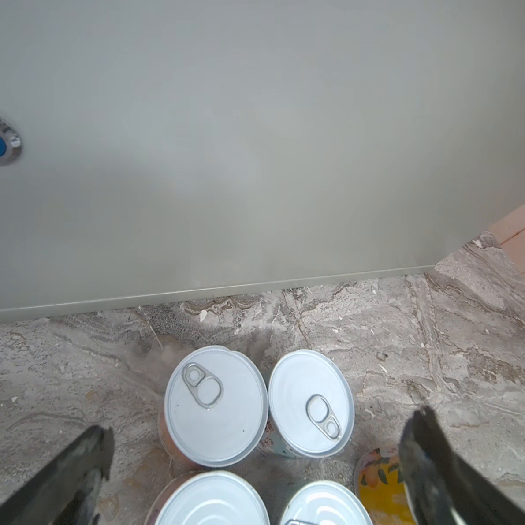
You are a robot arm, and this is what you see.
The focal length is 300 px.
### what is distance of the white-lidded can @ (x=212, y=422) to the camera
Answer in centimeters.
about 20.3 centimetres

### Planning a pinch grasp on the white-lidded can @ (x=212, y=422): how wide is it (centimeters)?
about 7.4 centimetres

